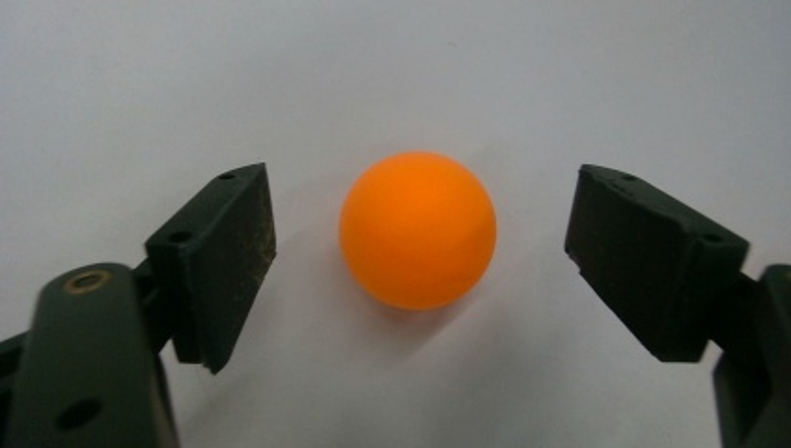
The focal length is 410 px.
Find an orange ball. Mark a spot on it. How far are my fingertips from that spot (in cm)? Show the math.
Where the fingertips would meet: pixel (413, 206), depth ~ 10.8 cm
Orange ball: pixel (416, 230), depth ~ 8.9 cm
Ahead = object depth - fingertip depth = 8.9 - 10.8 = -1.9 cm
Right of the fingertips ~ 0.0 cm
Down from the fingertips ~ 0.6 cm
Total distance = sqrt(ahead**2 + right**2 + down**2) = sqrt((-1.9)**2 + 0.0**2 + 0.6**2) = 2.0 cm
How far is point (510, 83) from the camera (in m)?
0.149
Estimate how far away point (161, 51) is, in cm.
13.7
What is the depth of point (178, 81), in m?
0.134
